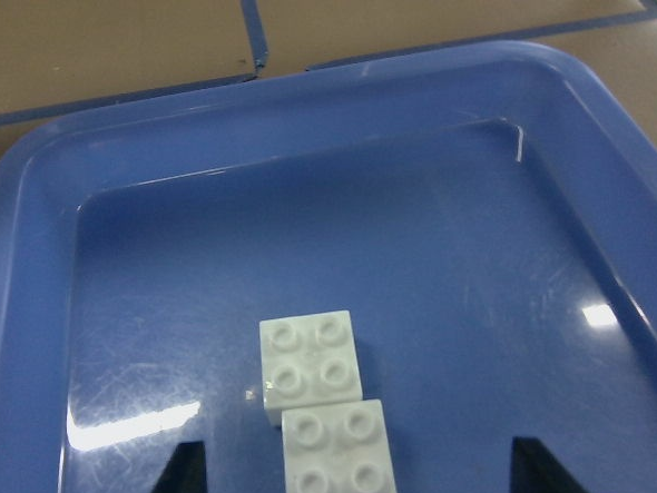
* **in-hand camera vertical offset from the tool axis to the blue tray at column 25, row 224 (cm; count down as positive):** -6.9
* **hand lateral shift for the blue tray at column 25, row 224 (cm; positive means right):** -13.2
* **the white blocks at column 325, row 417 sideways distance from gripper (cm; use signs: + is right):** -0.9
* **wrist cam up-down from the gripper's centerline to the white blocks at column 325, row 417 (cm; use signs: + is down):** -1.0
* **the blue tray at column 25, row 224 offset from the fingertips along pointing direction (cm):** 5.9
